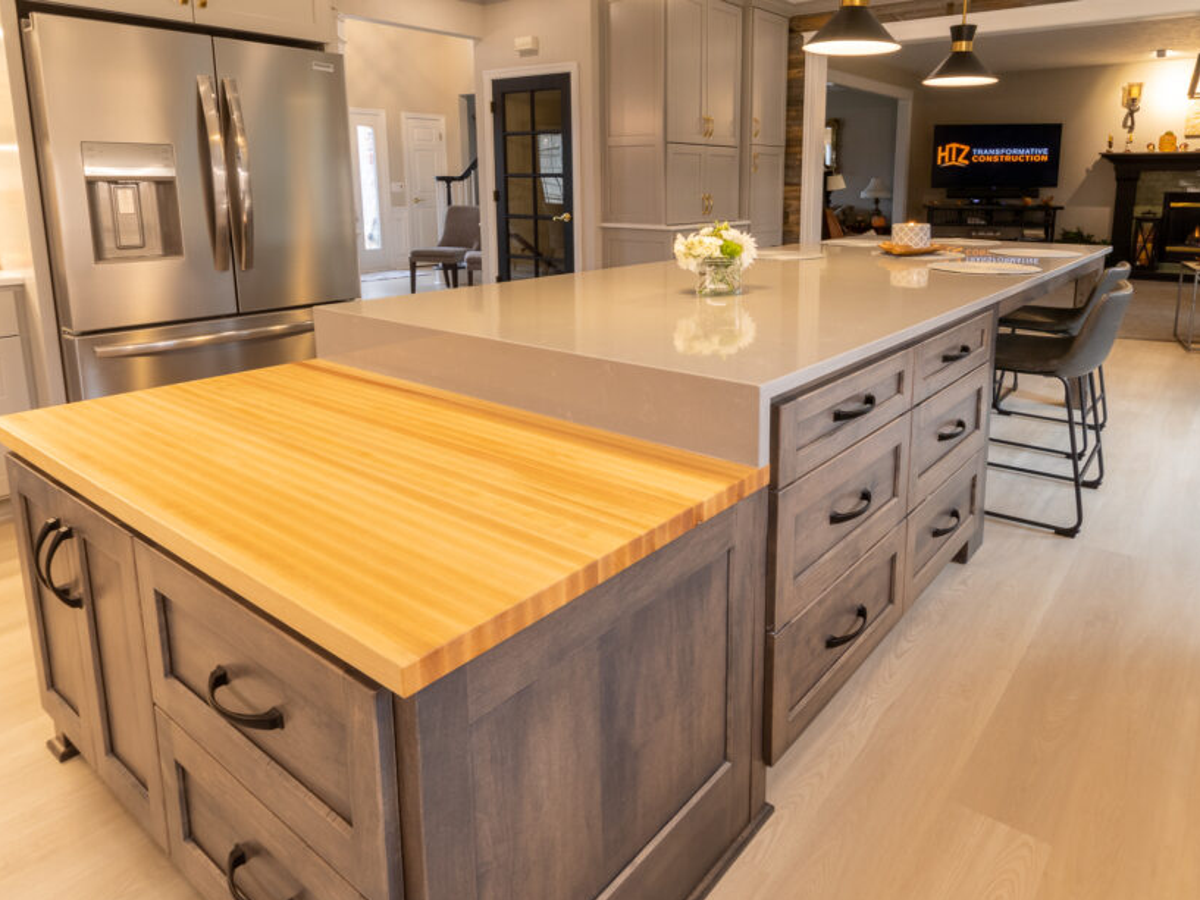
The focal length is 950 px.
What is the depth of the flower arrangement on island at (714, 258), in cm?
237.7
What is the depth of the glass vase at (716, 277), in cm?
243.9
